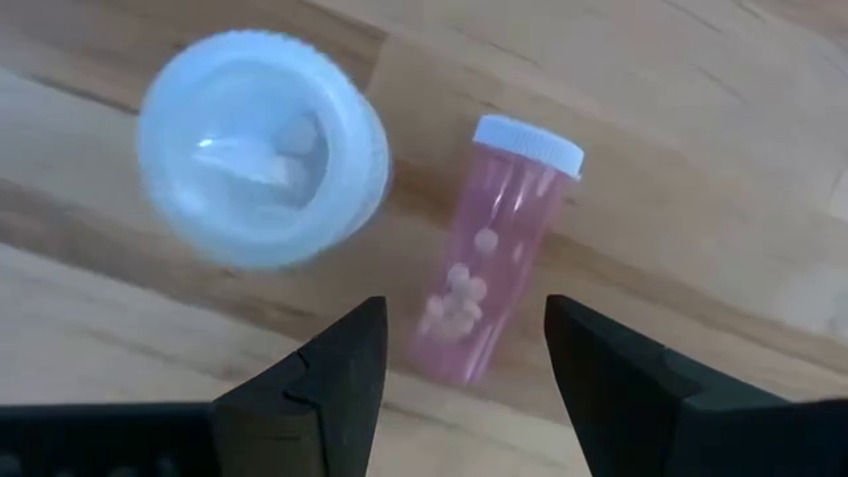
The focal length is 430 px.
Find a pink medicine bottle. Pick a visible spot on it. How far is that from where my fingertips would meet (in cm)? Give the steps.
Where the fingertips would meet: pixel (473, 313), depth ≈ 10.9 cm
Pink medicine bottle: pixel (528, 160), depth ≈ 12.1 cm
Ahead = object depth − fingertip depth = 12.1 − 10.9 = 1.2 cm
Right of the fingertips ≈ 1.6 cm
Down from the fingertips ≈ -4.1 cm
Straight-line distance = √(ahead² + right² + down²) = √(1.2² + 1.6² + (-4.1)²) = 4.6 cm
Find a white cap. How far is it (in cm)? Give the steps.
Position in the image: (508, 134)
Edges: (479, 124), (582, 162)
Size in pixels = √((582 − 479)² + (162 − 124)²) = 110 px
True size ≈ 2.9 cm
Depth = focal length × true size ÷ size in pixels = 430 × 2.9 ÷ 110 = 11.3 cm
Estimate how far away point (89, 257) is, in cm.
11.7
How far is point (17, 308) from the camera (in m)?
0.117
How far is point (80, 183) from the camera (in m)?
0.114
